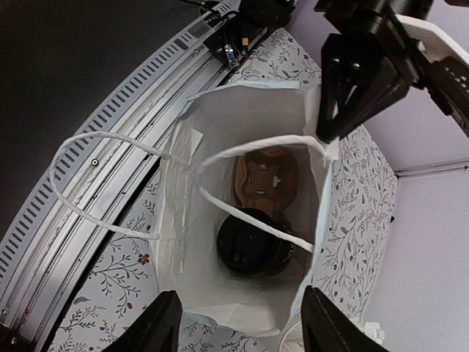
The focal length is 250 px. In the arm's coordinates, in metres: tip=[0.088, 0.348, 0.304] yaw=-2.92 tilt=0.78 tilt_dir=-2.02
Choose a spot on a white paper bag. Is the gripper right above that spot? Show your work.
White paper bag: at (229, 117)
Spot straight below the gripper: (158, 252)
Gap right in the picture ~ 0.074 m
Gap up in the picture ~ 0.136 m
Picture right, in the arm's axes = (cos(yaw), sin(yaw)) = (cos(-2.92), sin(-2.92)) = (-0.976, -0.220)
Picture up, in the arm's axes = (-sin(yaw), cos(yaw)) = (0.220, -0.976)
Move = gap right * picture right + gap up * picture up = 0.074 * (-0.976, -0.220) + 0.136 * (0.220, -0.976) = (-0.042, -0.149) m
New position = tip + move = (0.088, 0.348) + (-0.042, -0.149) = (0.046, 0.199) m
Length of the move = sqrt((-0.042)**2 + (-0.149)**2) = 0.155 m
Lined up (within 0.02 m)? 0.155 >= 0.02, so no
